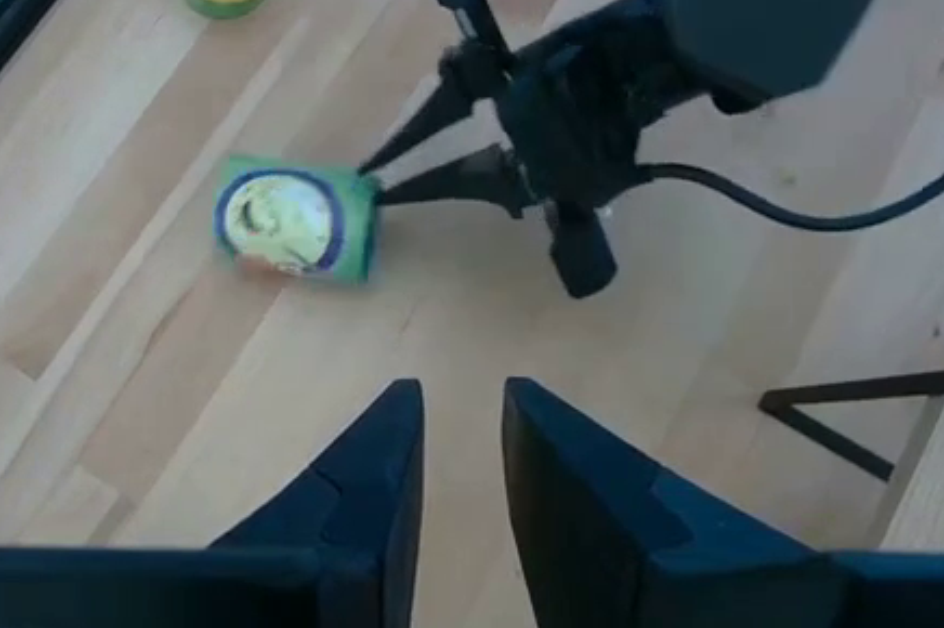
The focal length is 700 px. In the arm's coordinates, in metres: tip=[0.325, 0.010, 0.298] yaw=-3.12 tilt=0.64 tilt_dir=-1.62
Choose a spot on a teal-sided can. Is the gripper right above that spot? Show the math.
Teal-sided can: pixel (295, 211)
Going straight down, the gripper lands at: (385, 471)
Offset right in the picture ≈ -0.050 m
Offset up in the picture ≈ 0.136 m
Picture right, in the arm's axes = (cos(yaw), sin(yaw)) = (cos(-3.12), sin(-3.12)) = (-1.000, -0.022)
Picture up, in the arm's axes = (-sin(yaw), cos(yaw)) = (0.022, -1.000)
Move = offset right × picture right + offset up × picture up = -0.050 × (-1.000, -0.022) + 0.136 × (0.022, -1.000) = (0.053, -0.135) m
Target = tip + move = (0.325, 0.010) + (0.053, -0.135) = (0.378, -0.125) m
Length of the move = √(0.053² + (-0.135)²) = 0.145 m
Lined up (within 0.02 m)? 0.145 ≥ 0.02, so no
